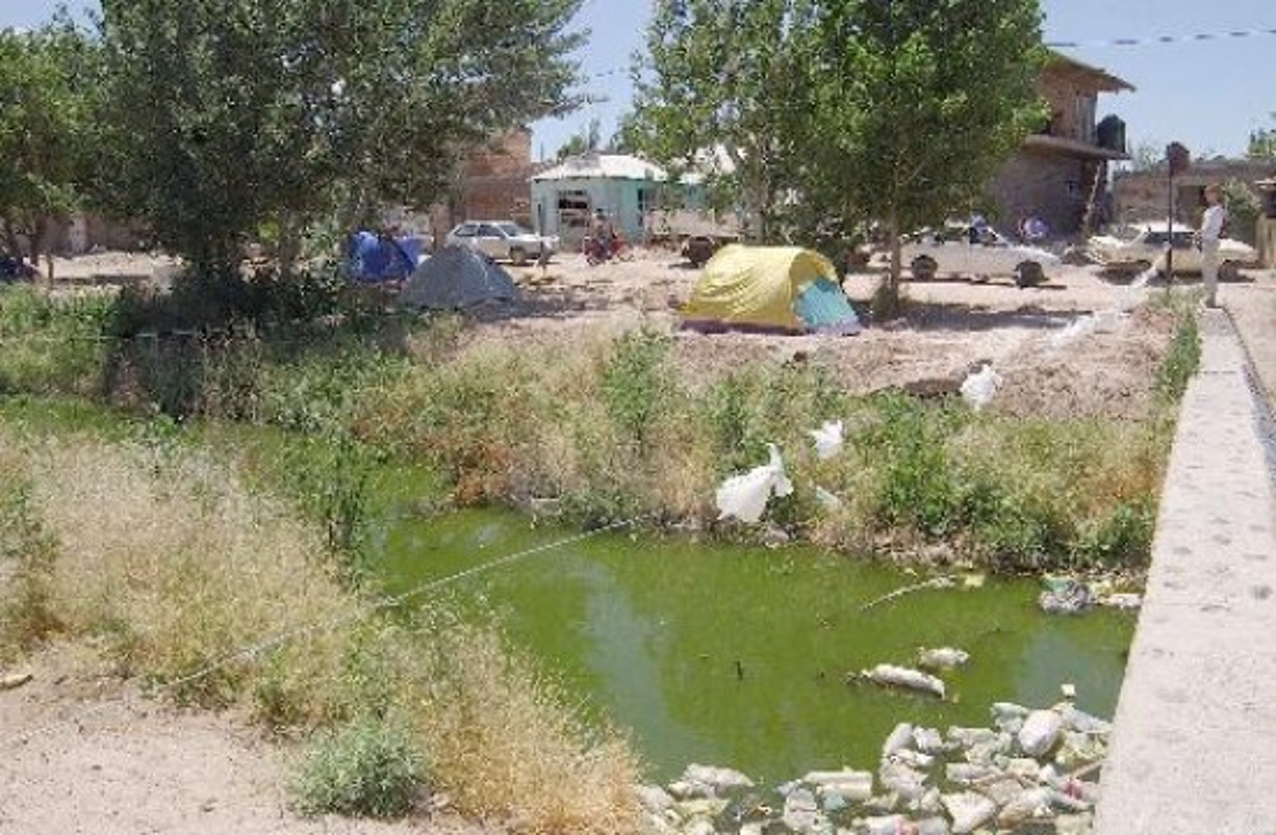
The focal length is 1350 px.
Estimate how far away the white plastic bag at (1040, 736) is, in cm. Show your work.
Opposite edges: (1040, 709), (1040, 758)
Physical span ≈ 26.3 cm
Span in pixels = 758 - 709 = 49 px
Depth = focal length × physical span / span in pixels = 1350 × 26.3 / 49 = 724.6 cm
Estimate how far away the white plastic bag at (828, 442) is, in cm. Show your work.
Opposite edges: (826, 420), (826, 459)
Physical span ≈ 32.0 cm
Span in pixels = 459 - 420 = 39 px
Depth = focal length × physical span / span in pixels = 1350 × 32.0 / 39 = 1107.7 cm
